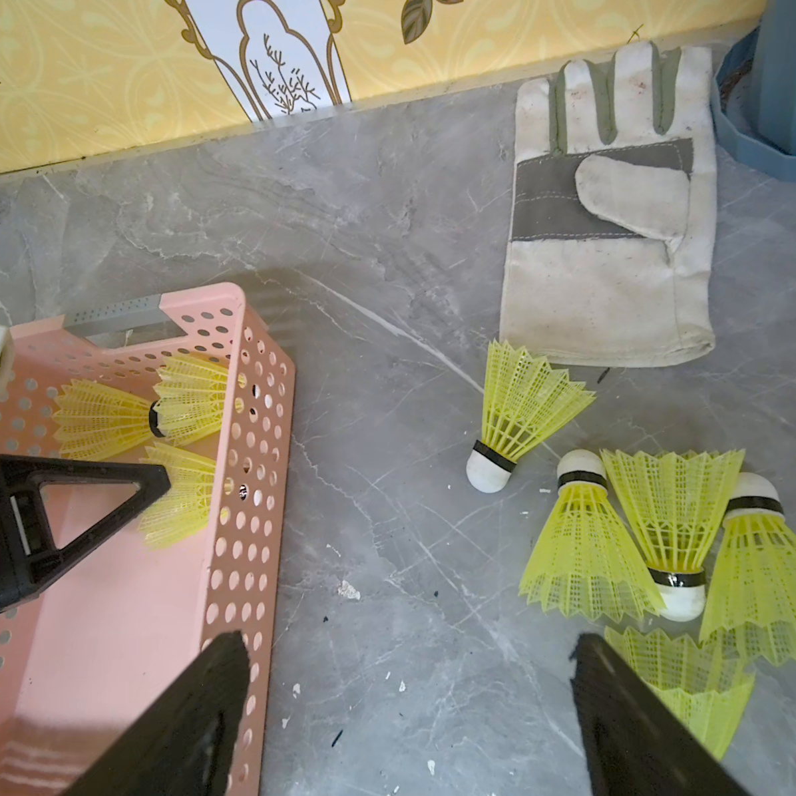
Question: With only the camera's flash as light, would the glove receive less flash light than the shuttlecock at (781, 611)?
(A) no (B) yes
Answer: (B) yes

Question: In a mirrored copy of this image, which would be further left, the shuttlecock or the glove?
(A) the glove (B) the shuttlecock
Answer: (B) the shuttlecock

Question: If one sentence says the glove is not left of centre and another says the glove is not right of centre, which sentence is correct, the second or the first?
(A) the second (B) the first
Answer: (B) the first

Question: Cropping in from just one edge, from which edge, top or bottom, would the glove survive longer than the shuttlecock?
(A) bottom (B) top
Answer: (A) bottom

Question: If the photo were rotated 90 degrees clockwise, which would be further right: the shuttlecock or the glove?
(A) the glove (B) the shuttlecock
Answer: (A) the glove

